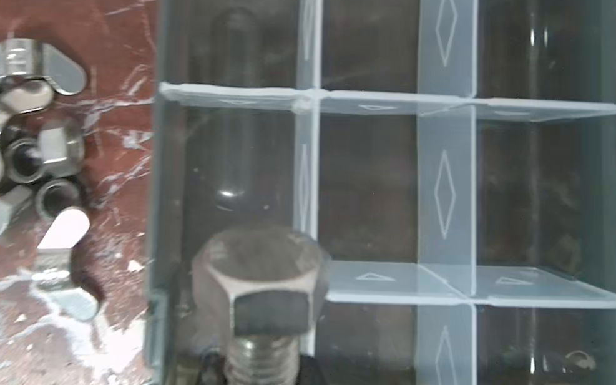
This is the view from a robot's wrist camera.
Prompt: Tell me the distance from the viewpoint to the spot at (490, 355).
Response: 245mm

Prompt: I want to know how far the spot at (512, 246) is from the camera.
Response: 242mm

Prompt: Could you tell me how far apart the spot at (50, 292) and the spot at (10, 180) really are?
Response: 55mm

Prompt: Which of these is closer to the viewer: the spot at (223, 259) or the spot at (50, 292)?
Response: The spot at (223, 259)

Prompt: What's the distance to the spot at (10, 180) from the camera position?
Response: 189mm

Prompt: How far off is the spot at (412, 269) from whoever took this picture?
Response: 220mm

